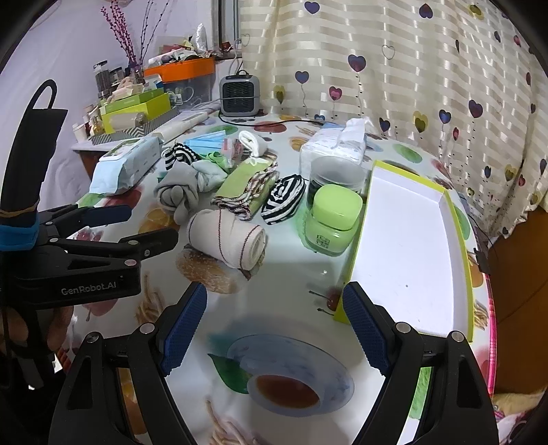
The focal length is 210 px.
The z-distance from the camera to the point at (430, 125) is 19.2 inches.
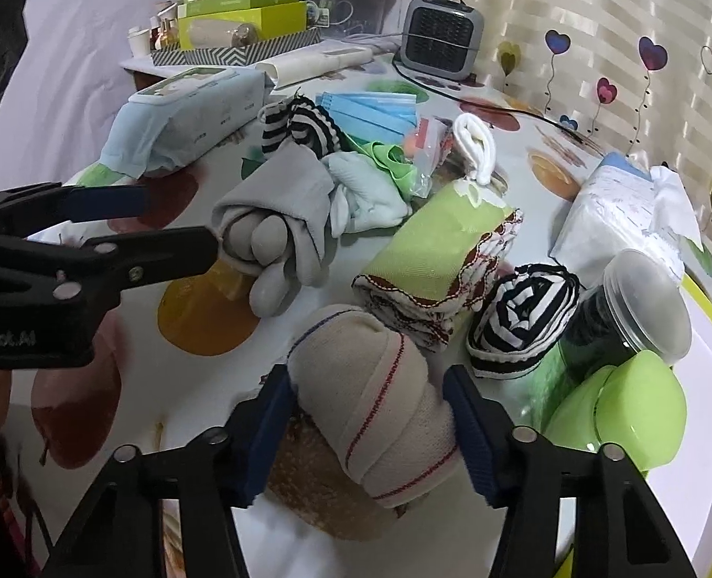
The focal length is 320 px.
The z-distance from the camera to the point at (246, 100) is 10.0 inches.
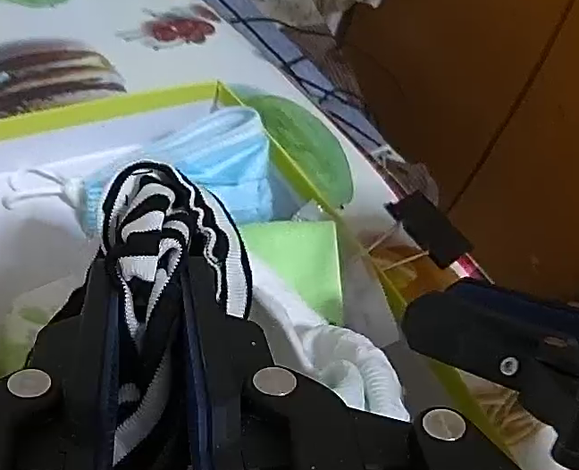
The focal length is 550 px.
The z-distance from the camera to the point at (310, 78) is 26.9 inches.
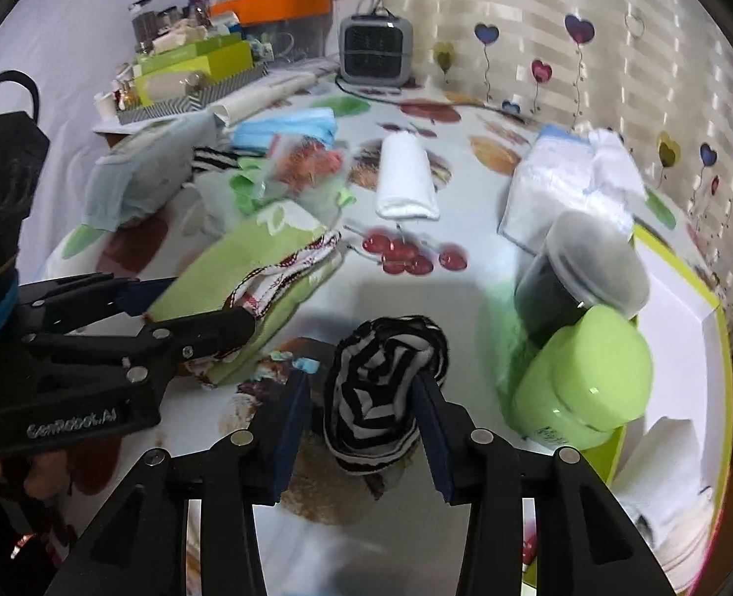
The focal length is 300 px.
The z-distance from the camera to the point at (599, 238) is 5.0 inches.
